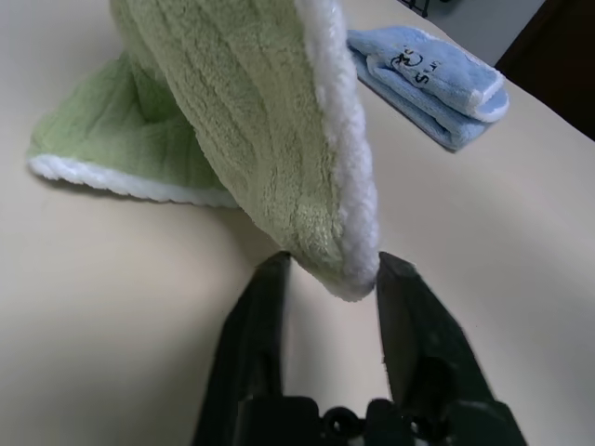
how far away is the spot at pixel [207, 286] from the camera in this shot
Give it in centimetres. 15.7 centimeters
how far away is the table near [112, 278] from the camera in this shot
Give it in centimetres. 14.5 centimeters
how far away is the spot at pixel [59, 423] from the camera in this shot
Give it in centimetres. 11.1 centimeters
how far away is the spot at pixel [93, 372] from the camera in this shot
Give it in centimetres. 12.2 centimeters
how far away is the towel near [252, 149] from the camera in this shot
Give it in centimetres. 12.3 centimeters
how far away is the spot at pixel [460, 213] from the camera in this shot
Give it in centimetres. 27.2 centimeters
